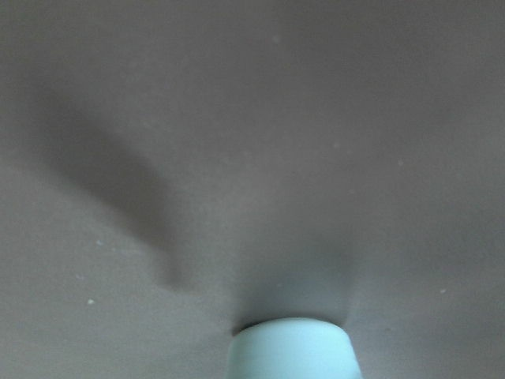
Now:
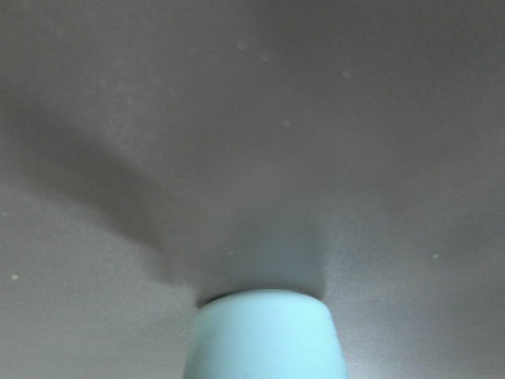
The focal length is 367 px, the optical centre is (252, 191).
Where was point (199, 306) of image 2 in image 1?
[233, 334]
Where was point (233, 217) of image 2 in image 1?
[289, 253]
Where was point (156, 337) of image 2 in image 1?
[183, 363]
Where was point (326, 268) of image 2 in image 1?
[351, 298]
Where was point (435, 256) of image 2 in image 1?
[441, 288]
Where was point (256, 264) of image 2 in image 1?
[295, 293]
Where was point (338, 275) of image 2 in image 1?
[360, 305]
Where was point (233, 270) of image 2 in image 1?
[274, 298]
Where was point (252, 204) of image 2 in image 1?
[307, 242]
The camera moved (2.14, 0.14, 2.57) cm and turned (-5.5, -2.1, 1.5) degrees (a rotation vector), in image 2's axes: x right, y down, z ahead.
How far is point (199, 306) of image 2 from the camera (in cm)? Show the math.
Match in image 1: (233, 334)
Lens distortion: small
Without the rotation = (233, 334) rotated by (5.5, 2.1, -1.5) degrees = (250, 295)
Shift in x = 250 - 199 = 51 px
Pixels from centre = 250 - 252 = -2 px
Depth = (focal length * move right - pixels from centre * move ahead) / shift = (367 * 2.14 - (-2) * 2.57) / 51 = (785.38 - (-5.14)) / 51 = 790.52 / 51 = 15.5 cm
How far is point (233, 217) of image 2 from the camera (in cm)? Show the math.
Match in image 1: (289, 253)
Lens distortion: small
Without the rotation = (289, 253) rotated by (5.5, 2.1, -1.5) degrees = (303, 216)
Shift in x = 303 - 233 = 70 px
Pixels from centre = 303 - 252 = 51 px
Depth = (focal length * move right - pixels from centre * move ahead) / shift = (367 * 2.14 - 51 * 2.57) / 70 = (785.38 - 131.07) / 70 = 654.31 / 70 = 9.3 cm
